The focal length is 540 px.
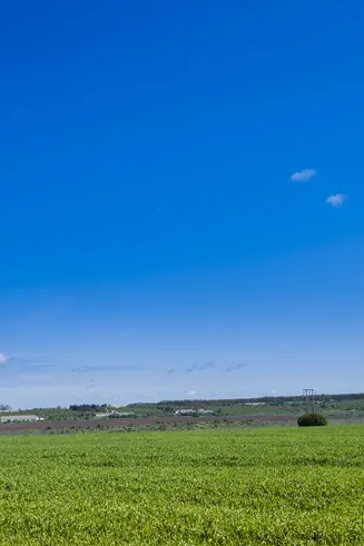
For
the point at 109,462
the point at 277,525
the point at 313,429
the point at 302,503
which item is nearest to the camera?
the point at 277,525

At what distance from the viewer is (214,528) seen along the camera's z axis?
12.8 metres

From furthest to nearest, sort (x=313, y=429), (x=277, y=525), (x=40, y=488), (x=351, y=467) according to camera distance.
1. (x=313, y=429)
2. (x=351, y=467)
3. (x=40, y=488)
4. (x=277, y=525)

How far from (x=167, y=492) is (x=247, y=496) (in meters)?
2.83

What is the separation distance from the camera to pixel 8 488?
21.7 m

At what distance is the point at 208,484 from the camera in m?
19.6

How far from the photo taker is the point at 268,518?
13.5 meters

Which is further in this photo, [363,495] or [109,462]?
[109,462]

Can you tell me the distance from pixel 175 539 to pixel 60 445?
40.6m

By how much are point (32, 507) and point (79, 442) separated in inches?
1558

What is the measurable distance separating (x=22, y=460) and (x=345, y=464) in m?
19.9

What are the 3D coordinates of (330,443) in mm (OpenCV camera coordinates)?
(10391, 11986, 38031)

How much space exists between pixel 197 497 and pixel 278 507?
293 cm

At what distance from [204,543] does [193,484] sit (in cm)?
815

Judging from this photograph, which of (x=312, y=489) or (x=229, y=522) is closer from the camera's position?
(x=229, y=522)

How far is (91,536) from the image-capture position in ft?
42.5

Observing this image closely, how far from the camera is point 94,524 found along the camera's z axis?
1396 cm

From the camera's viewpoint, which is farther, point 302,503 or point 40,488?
point 40,488

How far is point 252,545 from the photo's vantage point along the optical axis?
11.6m

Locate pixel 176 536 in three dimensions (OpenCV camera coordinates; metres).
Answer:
(-0.13, 6.10, 12.52)

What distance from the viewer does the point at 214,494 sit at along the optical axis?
18.0 metres

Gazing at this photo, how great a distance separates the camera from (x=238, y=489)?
18303mm

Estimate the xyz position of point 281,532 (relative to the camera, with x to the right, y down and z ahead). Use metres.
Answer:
(2.26, 5.94, 12.40)
